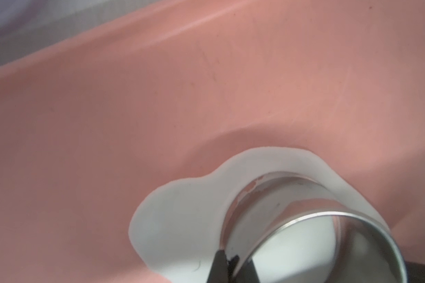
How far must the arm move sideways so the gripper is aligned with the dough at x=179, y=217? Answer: I'd say 1.7 cm left.
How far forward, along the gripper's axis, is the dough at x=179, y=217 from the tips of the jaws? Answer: It's 1.7 cm.
